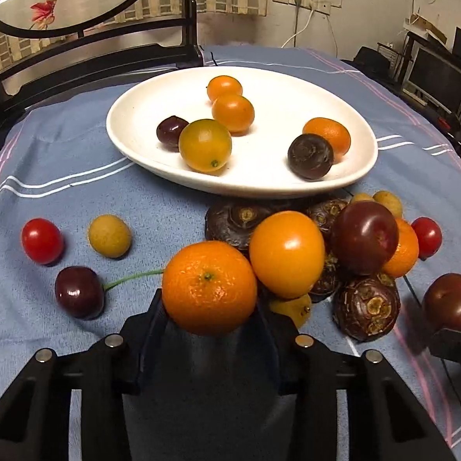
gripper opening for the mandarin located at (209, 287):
4.1cm
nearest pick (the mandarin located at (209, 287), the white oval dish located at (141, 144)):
the mandarin
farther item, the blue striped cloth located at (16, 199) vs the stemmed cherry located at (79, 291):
the blue striped cloth
